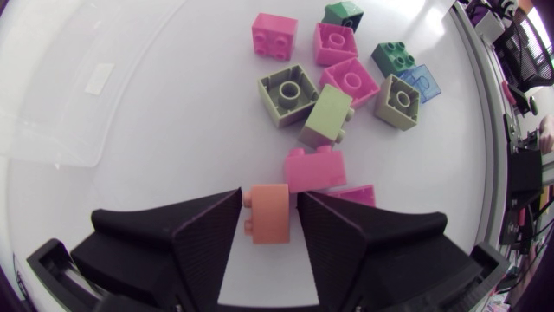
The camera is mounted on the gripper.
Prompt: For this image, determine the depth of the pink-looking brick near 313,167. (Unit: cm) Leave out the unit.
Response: 10.0

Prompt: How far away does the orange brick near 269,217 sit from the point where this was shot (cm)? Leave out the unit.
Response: 9.7

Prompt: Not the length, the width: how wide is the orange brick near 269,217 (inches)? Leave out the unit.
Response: 0.8

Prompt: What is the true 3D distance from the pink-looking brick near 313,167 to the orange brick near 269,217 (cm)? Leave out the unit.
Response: 3.5

